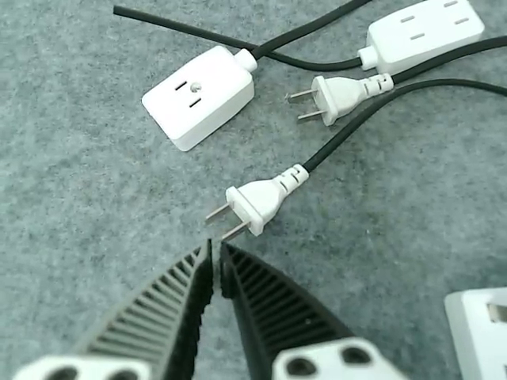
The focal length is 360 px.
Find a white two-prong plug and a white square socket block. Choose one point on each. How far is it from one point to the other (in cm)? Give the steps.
White two-prong plug: pixel (254, 204), depth ≈ 14.2 cm
White square socket block: pixel (200, 95), depth ≈ 15.0 cm
Offset across the image ≈ 5.0 cm
Depth offset = 15.0 - 14.2 = 0.8 cm
Straight-line distance = √(offset across the image² + depth offset²) = √(5.0² + 0.8²) = 5.1 cm
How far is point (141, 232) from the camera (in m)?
0.150
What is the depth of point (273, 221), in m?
0.151
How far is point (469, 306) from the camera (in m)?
0.132
